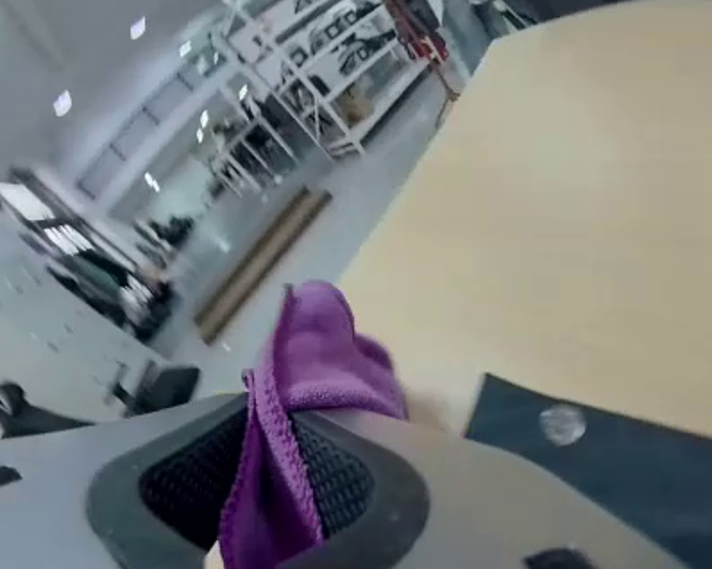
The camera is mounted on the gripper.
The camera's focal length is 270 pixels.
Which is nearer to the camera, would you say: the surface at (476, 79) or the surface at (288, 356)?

the surface at (288, 356)

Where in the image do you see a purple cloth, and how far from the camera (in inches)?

(301, 373), 4.1 in

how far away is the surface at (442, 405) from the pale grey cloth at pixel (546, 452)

pale grey cloth not visible

